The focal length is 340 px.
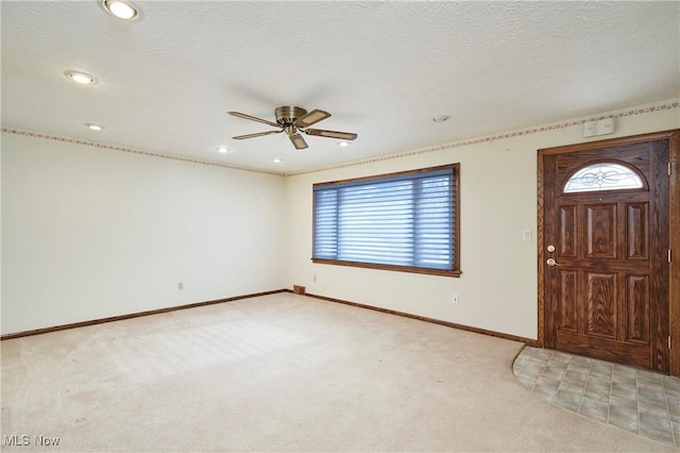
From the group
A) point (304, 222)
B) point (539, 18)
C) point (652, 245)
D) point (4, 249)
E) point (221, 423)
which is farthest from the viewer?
point (304, 222)

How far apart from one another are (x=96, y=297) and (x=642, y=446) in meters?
5.55

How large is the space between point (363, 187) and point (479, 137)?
6.35 feet

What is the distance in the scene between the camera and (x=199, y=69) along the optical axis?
7.82ft

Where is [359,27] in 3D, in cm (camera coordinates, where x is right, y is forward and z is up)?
(11, 188, 110)

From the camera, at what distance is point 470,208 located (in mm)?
4223

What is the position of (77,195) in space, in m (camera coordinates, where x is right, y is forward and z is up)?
(-3.34, 4.34, 0.40)

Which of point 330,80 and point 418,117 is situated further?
point 418,117

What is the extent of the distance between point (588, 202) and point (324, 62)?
2.91 meters

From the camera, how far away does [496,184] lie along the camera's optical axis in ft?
13.1

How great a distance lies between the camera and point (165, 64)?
2.31 m

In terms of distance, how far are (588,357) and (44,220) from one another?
6.18 metres

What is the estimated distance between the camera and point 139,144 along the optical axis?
4488 mm

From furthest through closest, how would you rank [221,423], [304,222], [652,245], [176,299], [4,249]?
[304,222] > [176,299] > [4,249] > [652,245] > [221,423]

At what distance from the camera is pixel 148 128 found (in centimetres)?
377

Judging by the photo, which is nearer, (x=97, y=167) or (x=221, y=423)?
(x=221, y=423)

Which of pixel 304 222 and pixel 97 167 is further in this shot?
pixel 304 222

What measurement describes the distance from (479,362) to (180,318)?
12.6 ft

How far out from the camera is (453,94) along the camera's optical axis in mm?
2807

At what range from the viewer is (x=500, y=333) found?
393 cm

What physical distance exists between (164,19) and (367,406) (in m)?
2.68

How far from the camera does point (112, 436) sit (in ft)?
6.75

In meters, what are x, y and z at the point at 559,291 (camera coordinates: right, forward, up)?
(2.28, 3.55, -0.68)
